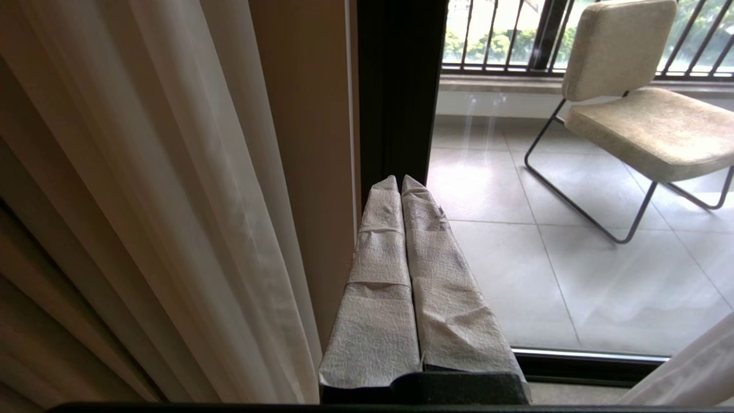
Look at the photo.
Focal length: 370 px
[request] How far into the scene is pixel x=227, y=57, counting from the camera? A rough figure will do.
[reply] about 36 cm
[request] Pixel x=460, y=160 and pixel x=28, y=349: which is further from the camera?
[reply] pixel x=460, y=160
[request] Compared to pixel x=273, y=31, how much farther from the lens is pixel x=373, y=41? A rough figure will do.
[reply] about 9 cm
